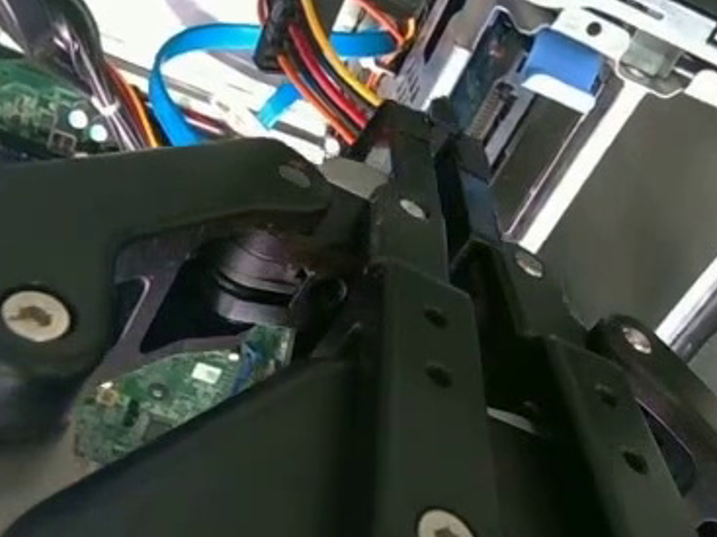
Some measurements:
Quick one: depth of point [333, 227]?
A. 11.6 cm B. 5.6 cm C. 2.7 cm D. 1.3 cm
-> A
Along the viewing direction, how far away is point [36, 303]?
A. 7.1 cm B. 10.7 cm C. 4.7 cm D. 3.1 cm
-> A
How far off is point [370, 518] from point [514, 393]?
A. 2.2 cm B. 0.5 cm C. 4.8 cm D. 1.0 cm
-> C
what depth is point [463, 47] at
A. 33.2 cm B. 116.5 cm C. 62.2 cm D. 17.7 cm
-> D
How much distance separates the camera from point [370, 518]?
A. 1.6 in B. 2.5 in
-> B
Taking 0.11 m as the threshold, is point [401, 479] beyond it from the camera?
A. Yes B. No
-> B
